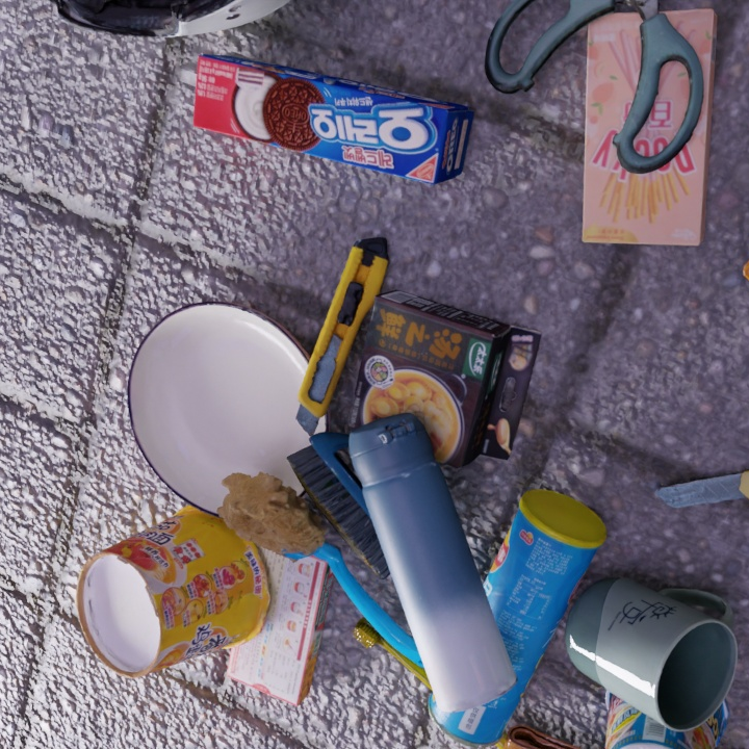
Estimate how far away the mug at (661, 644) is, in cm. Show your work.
Edges: (570, 611), (728, 690)
True span parallel to the image plane ≈ 13.3 cm
Apparent span = √((728 − 570)² + (690 − 611)²) = 177 px
Focal length ≈ 950 px
Distance = focal length × true span ÷ apparent span = 950 × 13.3 ÷ 177 = 71.4 cm
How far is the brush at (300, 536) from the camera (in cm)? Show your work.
Edges: (218, 510), (421, 659)
True span parallel to the image plane ≈ 20.9 cm
Apparent span = √((421 − 218)² + (659 − 510)²) = 252 px
Distance = focal length × true span ÷ apparent span = 950 × 20.9 ÷ 252 = 78.8 cm
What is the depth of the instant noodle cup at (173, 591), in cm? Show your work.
Edges: (79, 621), (262, 559)
True span parallel to the image plane ≈ 16.7 cm
Apparent span = √((262 − 79)² + (621 − 559)²) = 193 px
Distance = focal length × true span ÷ apparent span = 950 × 16.7 ÷ 193 = 82.2 cm
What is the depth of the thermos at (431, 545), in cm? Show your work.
Edges: (380, 419), (482, 705)
True span parallel to the image plane ≈ 22.8 cm
Apparent span = √((482 − 380)² + (705 − 419)²) = 304 px
Distance = focal length × true span ÷ apparent span = 950 × 22.8 ÷ 304 = 71.2 cm
